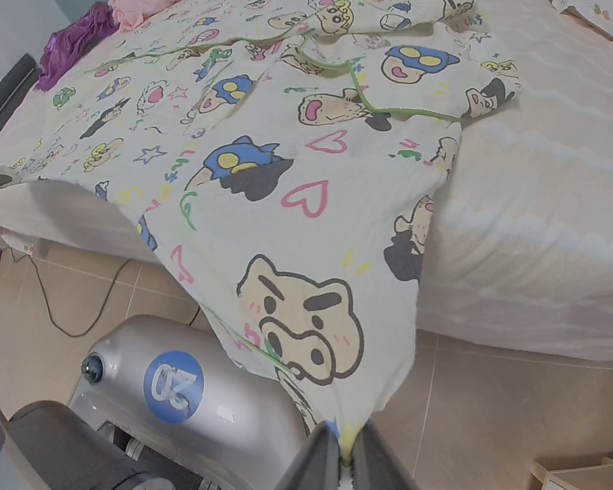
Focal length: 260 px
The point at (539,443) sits 12.8 in from the camera.
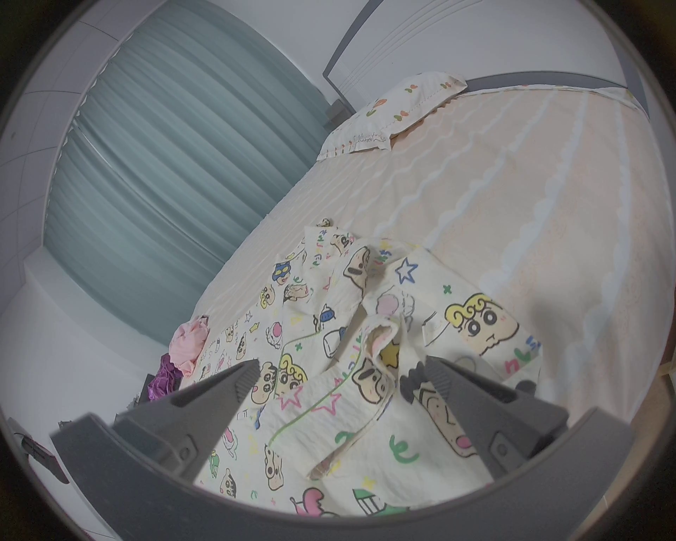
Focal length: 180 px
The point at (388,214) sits 9.4 in from the camera.
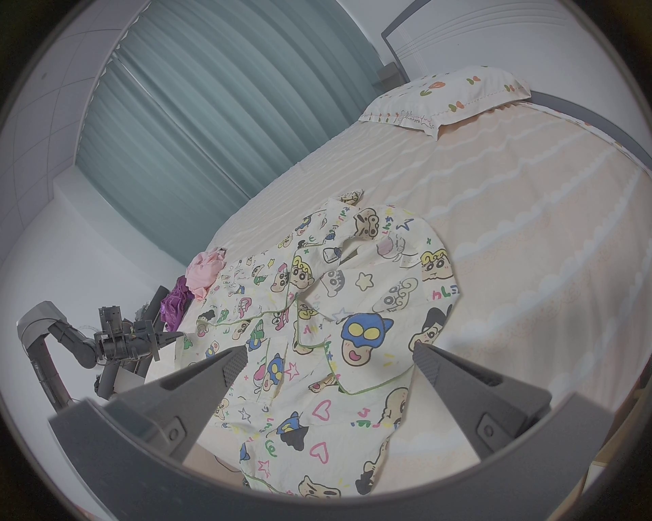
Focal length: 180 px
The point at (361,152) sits 20.1 in from the camera.
